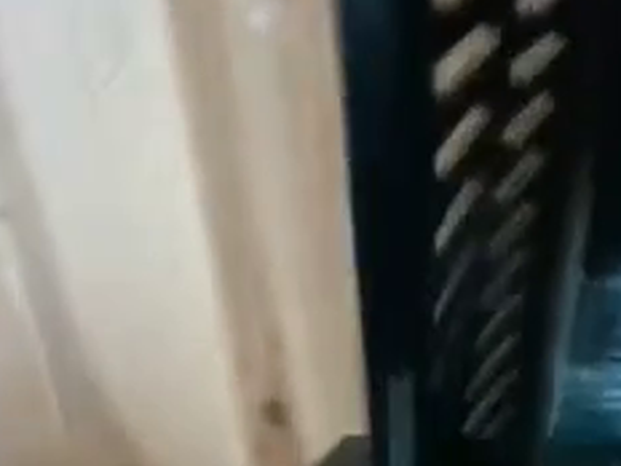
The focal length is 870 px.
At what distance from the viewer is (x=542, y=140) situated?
0.10 meters

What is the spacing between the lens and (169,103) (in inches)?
5.70

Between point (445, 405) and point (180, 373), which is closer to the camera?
point (445, 405)

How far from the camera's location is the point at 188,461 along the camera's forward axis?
185 millimetres

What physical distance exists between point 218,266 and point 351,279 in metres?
0.03

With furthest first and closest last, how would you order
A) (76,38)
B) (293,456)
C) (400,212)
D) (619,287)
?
(293,456)
(76,38)
(619,287)
(400,212)

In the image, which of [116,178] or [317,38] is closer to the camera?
[317,38]

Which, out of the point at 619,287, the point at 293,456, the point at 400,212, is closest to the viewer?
the point at 400,212

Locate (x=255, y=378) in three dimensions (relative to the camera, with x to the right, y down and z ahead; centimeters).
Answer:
(-1.0, 2.8, 16.6)

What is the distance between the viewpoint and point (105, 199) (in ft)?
0.52

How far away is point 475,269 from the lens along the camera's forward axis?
90 mm

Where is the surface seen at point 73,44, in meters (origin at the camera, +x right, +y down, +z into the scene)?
(-0.038, -0.030, 0.146)

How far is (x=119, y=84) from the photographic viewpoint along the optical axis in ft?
0.48

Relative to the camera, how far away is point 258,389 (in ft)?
0.55

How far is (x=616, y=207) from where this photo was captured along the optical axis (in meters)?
0.12

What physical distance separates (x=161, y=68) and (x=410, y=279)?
8.2 cm

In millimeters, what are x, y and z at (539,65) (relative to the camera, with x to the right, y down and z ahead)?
(24, -17, 93)

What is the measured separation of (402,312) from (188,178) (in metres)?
0.08

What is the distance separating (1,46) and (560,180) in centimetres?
9.6

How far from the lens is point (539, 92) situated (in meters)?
0.10

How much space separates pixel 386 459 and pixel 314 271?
75mm

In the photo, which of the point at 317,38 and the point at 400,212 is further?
the point at 317,38

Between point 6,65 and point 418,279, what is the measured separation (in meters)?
0.10
